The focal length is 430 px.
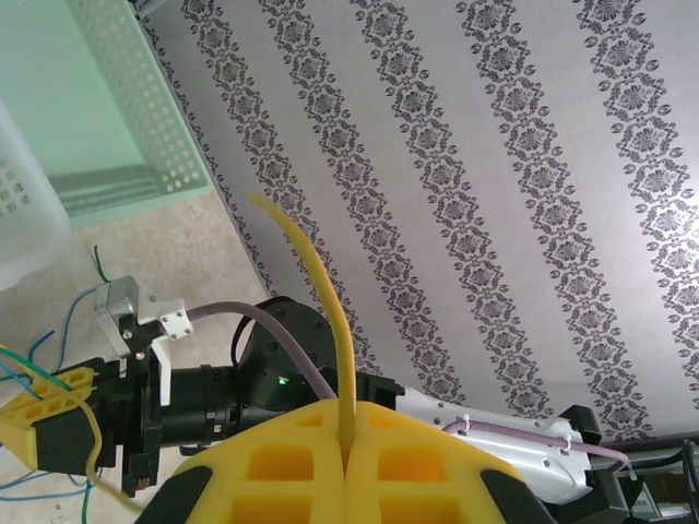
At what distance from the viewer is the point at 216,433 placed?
1.025 ft

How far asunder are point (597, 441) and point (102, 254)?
1.795ft

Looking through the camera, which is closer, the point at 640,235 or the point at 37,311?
the point at 37,311

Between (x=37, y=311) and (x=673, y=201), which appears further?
(x=673, y=201)

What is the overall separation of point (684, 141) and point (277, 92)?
0.594 m

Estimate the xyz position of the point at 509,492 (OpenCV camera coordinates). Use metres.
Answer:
(0.023, 0.031, 0.059)

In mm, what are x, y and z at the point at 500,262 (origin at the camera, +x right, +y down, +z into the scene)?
(253, -5, 686)

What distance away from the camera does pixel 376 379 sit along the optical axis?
368mm

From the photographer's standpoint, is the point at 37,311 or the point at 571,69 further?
the point at 571,69

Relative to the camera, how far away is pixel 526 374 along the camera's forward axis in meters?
0.730

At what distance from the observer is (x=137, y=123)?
22.33 inches

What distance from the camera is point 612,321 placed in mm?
662

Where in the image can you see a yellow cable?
(342, 355)

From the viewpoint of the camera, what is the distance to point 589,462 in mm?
377

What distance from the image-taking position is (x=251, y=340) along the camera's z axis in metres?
0.280

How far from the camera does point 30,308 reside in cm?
39.6

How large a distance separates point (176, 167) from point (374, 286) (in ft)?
1.239

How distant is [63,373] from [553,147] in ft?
2.098
